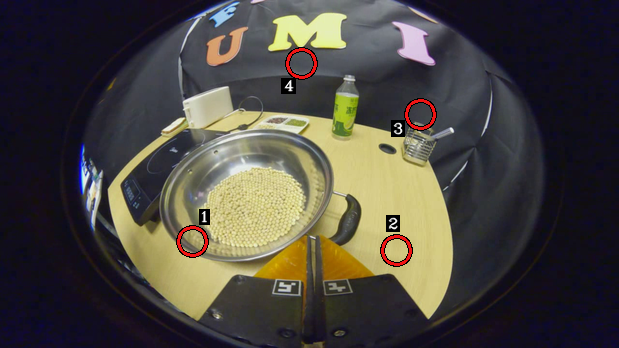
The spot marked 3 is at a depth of 51 cm.
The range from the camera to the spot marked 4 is 50 cm.
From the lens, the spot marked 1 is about 14 cm away.
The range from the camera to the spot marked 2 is 19 cm.
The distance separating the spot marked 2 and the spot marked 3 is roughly 66 cm.
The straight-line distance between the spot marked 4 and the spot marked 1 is 77 cm.
